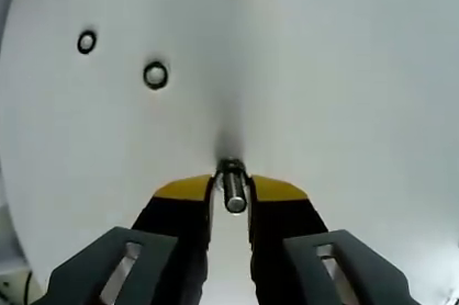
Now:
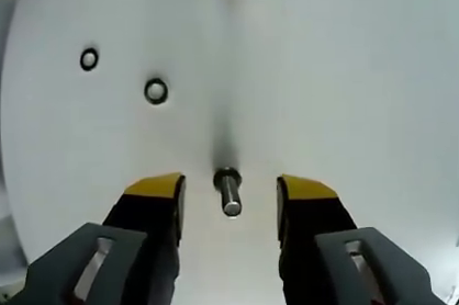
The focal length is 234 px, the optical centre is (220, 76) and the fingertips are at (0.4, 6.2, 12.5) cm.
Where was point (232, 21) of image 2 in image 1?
[237, 4]
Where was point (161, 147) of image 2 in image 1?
[161, 136]
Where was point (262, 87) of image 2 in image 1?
[269, 74]
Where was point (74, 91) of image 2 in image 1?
[70, 76]
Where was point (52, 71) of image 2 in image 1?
[50, 56]
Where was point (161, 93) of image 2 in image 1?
[160, 78]
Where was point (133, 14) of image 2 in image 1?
out of view
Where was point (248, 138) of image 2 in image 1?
[253, 128]
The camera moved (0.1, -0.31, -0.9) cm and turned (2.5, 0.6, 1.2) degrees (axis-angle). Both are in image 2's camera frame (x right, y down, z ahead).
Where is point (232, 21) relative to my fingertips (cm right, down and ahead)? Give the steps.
Same point in image 1: (237, 4)
Lens distortion: small
Corrected for the turn = (237, 4) rotated by (-2.5, -0.6, -1.2) degrees = (233, 15)
Shift in y = 15 - 21 = -6 px, too small to triangulate
Estimated depth ~ 17.3 cm
Right of the camera = (x - centre x) * depth / focal length = (232 - 220) * 17.3 / 234 = 0.9 cm
Down from the camera = (y - centre y) * depth / focal length = (21 - 76) * 17.3 / 234 = -4.1 cm
From the fingertips = (right, down, depth) - fingertips = (0.9, -4.1, 17.3) - (0.4, 6.2, 12.5) = (0.5, -10.3, 4.8) cm
If I closed now, would that point be between the fingertips? no
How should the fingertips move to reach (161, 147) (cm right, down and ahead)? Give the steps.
Same point in image 1: (161, 136)
Lens distortion: small
Corrected for the turn = (161, 136) rotated by (-2.5, -0.6, -1.2) degrees = (159, 148)
Shift in x = 159 - 161 = -2 px, too small to triangulate
Estimated depth ~ 15.4 cm
Right of the camera ~ -4.1 cm
Down from the camera ~ 5.0 cm
From the fingertips = (right, down, depth) - fingertips = (-4.1, 5.0, 15.4) - (0.4, 6.2, 12.5) = (-4.5, -1.2, 2.9) cm
If I closed now, would that point be between the fingertips? no
